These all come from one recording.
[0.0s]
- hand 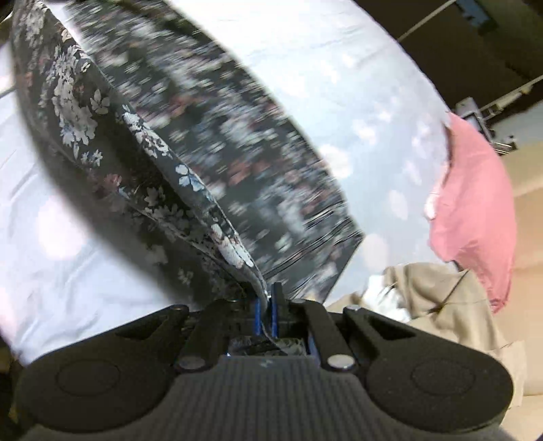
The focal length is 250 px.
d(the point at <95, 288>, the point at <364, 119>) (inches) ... 23.7
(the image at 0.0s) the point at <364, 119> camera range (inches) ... 20.8
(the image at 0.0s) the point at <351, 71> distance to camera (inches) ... 22.7
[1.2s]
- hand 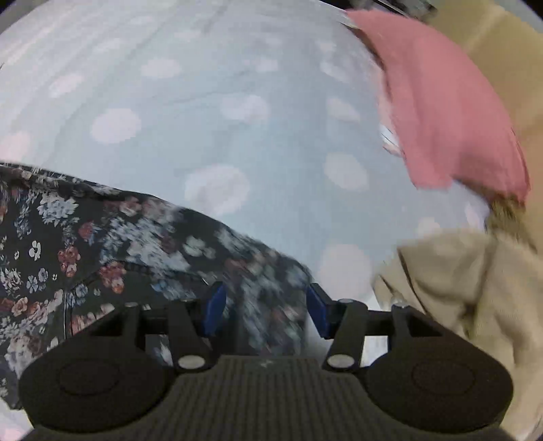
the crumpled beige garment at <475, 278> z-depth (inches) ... 7.2
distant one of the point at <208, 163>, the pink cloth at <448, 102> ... pink cloth at <448, 102>
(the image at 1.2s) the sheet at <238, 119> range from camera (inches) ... 12.7
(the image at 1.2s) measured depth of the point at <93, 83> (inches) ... 11.3
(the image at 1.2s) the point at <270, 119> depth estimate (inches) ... 13.3
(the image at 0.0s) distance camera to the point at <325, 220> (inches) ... 13.8
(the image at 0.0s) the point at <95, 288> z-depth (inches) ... 8.6
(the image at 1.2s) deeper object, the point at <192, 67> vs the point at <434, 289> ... point at <192, 67>
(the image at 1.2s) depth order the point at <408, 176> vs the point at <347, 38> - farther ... point at <347, 38>
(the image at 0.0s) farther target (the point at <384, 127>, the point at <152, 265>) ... point at <384, 127>
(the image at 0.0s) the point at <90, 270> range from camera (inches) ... 8.7
